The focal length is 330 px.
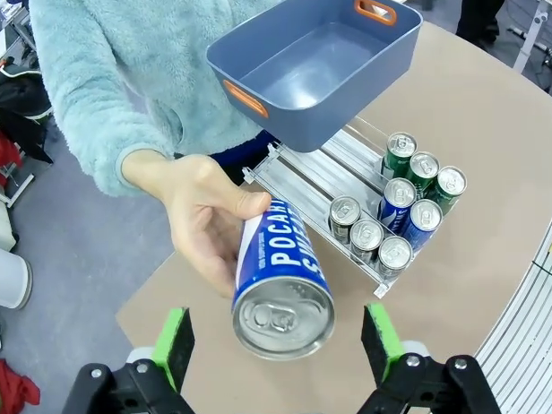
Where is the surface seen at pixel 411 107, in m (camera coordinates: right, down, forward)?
(0.321, -0.238, 0.696)

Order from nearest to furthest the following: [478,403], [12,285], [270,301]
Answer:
[478,403] < [270,301] < [12,285]

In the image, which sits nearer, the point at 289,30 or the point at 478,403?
the point at 478,403

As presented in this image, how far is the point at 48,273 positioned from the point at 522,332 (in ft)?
7.85

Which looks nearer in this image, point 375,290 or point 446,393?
point 446,393

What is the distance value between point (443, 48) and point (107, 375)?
988 mm

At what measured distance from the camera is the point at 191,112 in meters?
0.59

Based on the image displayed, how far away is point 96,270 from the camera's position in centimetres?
167.7

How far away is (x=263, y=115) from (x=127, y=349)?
5.164ft

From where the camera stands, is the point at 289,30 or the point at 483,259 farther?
the point at 483,259

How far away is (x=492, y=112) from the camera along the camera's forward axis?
651mm

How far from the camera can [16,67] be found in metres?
1.58

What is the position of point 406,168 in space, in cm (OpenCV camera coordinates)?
(23.0, -6.8, 53.6)

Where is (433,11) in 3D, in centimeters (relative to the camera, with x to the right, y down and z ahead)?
(128.7, -161.5, 208.7)

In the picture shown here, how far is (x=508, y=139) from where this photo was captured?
0.62m

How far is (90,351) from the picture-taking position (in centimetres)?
147.9

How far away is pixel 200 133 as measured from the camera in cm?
63.7

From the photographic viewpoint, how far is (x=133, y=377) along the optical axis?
8.9 centimetres

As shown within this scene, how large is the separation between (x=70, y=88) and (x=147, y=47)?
0.505ft

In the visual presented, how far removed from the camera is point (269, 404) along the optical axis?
0.52m

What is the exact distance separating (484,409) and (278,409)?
55.1 cm

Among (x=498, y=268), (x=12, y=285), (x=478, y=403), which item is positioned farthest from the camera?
(x=12, y=285)

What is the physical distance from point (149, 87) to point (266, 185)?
0.31 m
